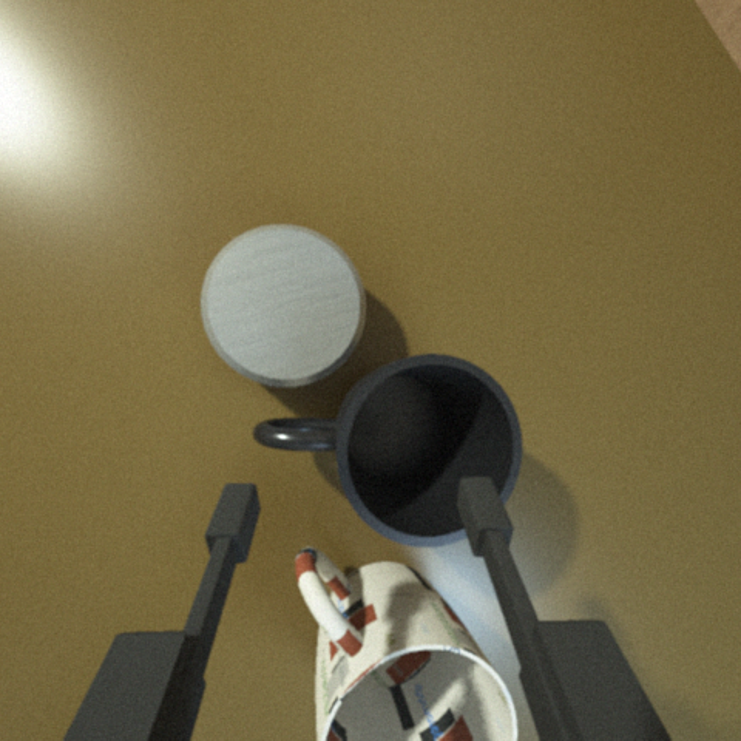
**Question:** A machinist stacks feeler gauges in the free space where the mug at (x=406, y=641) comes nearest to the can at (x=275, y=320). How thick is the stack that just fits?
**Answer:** about 3.3 inches

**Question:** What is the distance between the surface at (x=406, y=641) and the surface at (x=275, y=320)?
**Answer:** about 6.3 inches

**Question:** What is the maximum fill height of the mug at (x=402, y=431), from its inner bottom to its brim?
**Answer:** about 2.7 inches

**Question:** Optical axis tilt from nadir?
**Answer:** about 11 degrees

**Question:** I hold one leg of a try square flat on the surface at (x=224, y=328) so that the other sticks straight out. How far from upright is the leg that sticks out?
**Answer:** about 0 degrees

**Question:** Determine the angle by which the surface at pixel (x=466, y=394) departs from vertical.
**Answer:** about 5 degrees

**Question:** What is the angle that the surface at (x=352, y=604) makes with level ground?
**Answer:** about 87 degrees

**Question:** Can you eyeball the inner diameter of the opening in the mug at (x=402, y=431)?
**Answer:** about 3.0 inches

